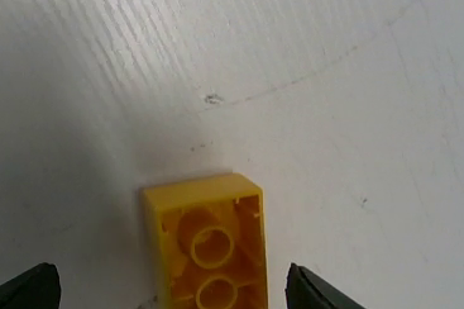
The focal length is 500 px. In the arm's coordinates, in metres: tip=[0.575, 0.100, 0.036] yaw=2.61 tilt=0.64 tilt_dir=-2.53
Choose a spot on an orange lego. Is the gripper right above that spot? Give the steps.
Orange lego: at (205, 222)
Where the gripper would land: (171, 275)
Offset right in the image ≈ 0.009 m
Offset up in the image ≈ 0.018 m
Image right, in the arm's axes = (cos(yaw), sin(yaw)) = (cos(2.61), sin(2.61)) = (-0.862, 0.507)
Image up, in the arm's axes = (-sin(yaw), cos(yaw)) = (-0.507, -0.862)
Move = offset right * image right + offset up * image up = 0.009 * (-0.862, 0.507) + 0.018 * (-0.507, -0.862) = (-0.017, -0.011) m
Goal = tip + move = (0.575, 0.100) + (-0.017, -0.011) = (0.558, 0.089) m
Distance to move = sqrt((-0.017)^2 + (-0.011)^2) = 0.02025 m
Lined up (within 0.02 m)? 0.02025 >= 0.02, so no
